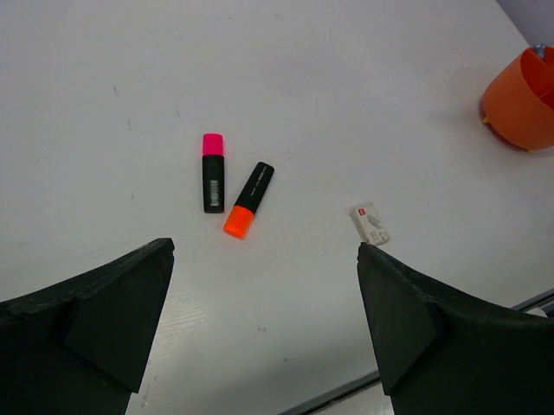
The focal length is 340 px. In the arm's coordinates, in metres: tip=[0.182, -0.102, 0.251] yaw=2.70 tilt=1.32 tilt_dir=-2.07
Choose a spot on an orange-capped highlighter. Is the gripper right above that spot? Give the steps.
Orange-capped highlighter: at (239, 220)
Going straight down, the gripper lands at: (221, 317)
Error right in the image ≈ 0.011 m
Error up in the image ≈ 0.106 m
Image right, in the arm's axes = (cos(yaw), sin(yaw)) = (cos(2.70), sin(2.70)) = (-0.904, 0.427)
Image up, in the arm's axes = (-sin(yaw), cos(yaw)) = (-0.427, -0.904)
Move = error right * image right + error up * image up = 0.011 * (-0.904, 0.427) + 0.106 * (-0.427, -0.904) = (-0.055, -0.091) m
Target = tip + move = (0.182, -0.102) + (-0.055, -0.091) = (0.127, -0.193) m
Length of the move = sqrt((-0.055)^2 + (-0.091)^2) = 0.106 m
Lined up (within 0.02 m)? 0.106 >= 0.02, so no
